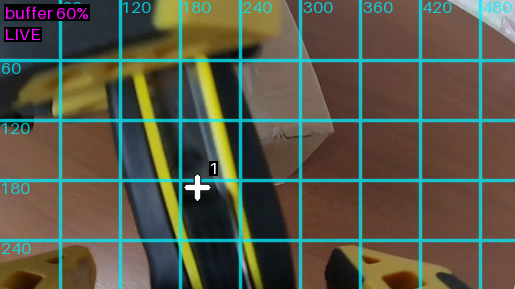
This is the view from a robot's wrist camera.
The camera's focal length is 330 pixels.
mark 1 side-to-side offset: 6 mm to the left.
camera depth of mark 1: 65 mm.
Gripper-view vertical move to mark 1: Up.
